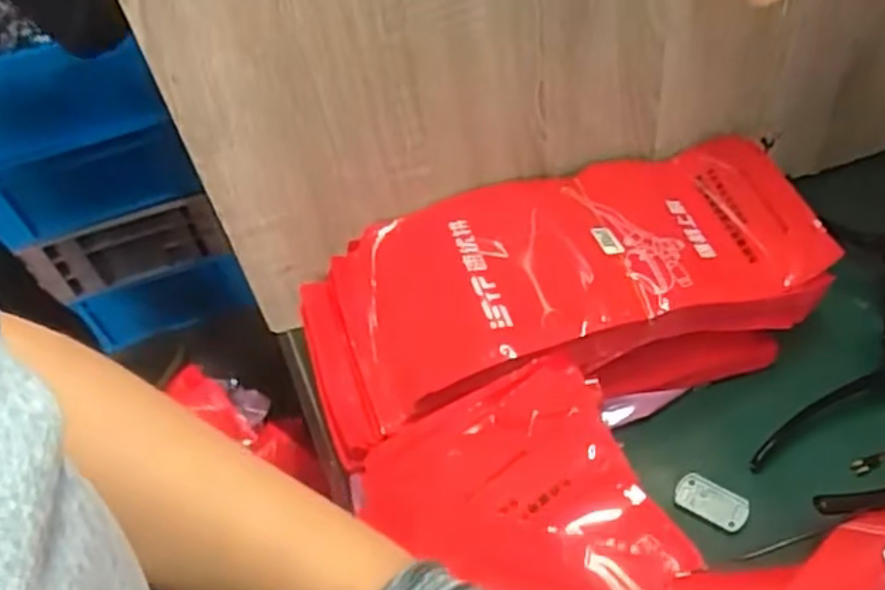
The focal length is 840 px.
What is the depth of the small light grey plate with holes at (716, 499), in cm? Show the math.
Opposite edges: (676, 484), (747, 521)
Real size ≈ 5.8 cm
Size in the image = √((747 - 676)² + (521 - 484)²) = 80 px
Distance from the camera = focal length × real size / size in the image = 840 × 5.8 / 80 = 60.9 cm
